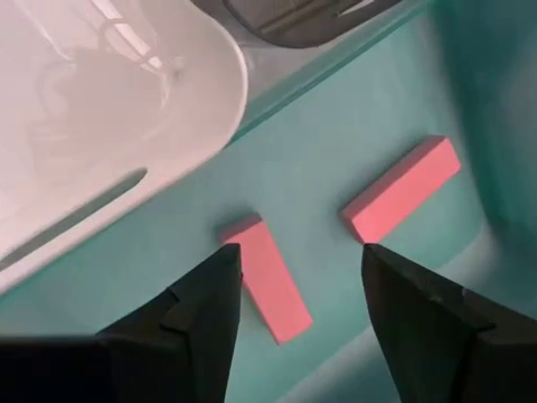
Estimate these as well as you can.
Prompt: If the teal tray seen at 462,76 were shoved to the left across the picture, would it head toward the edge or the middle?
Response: the middle

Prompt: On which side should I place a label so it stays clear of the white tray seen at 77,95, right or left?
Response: right

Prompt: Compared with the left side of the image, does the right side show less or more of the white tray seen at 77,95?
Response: less

